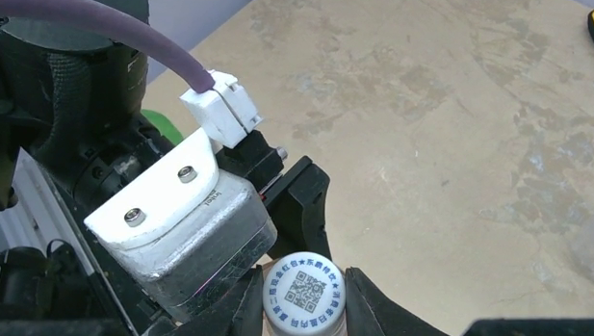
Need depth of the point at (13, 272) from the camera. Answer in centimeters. 43.9 cm
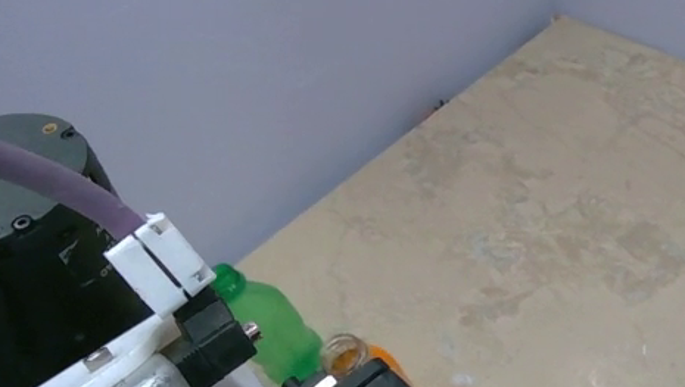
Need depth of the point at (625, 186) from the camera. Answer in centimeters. 63.2 cm
